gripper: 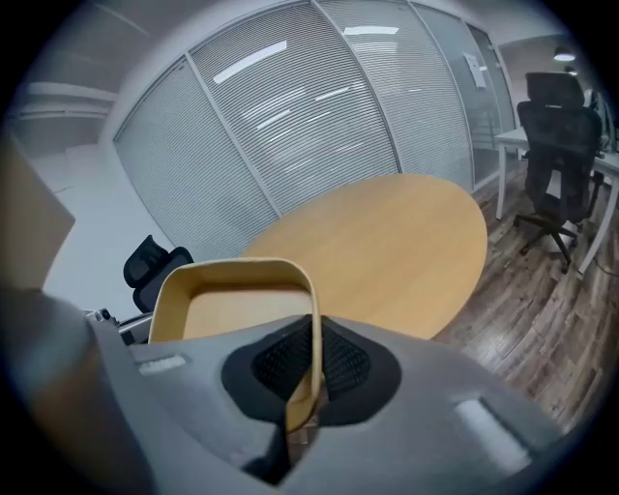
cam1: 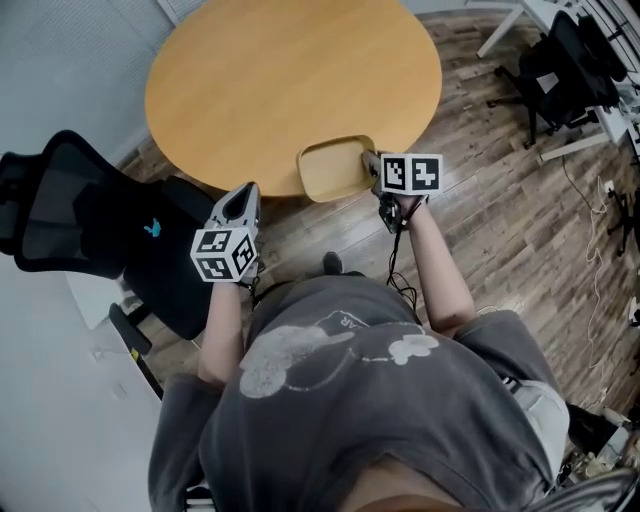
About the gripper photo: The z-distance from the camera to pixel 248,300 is 0.131 metres.
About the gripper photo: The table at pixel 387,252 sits 0.314 metres from the camera.
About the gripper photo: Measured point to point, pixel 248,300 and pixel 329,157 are 1.204 metres apart.
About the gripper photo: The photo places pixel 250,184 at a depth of 1.061 metres.
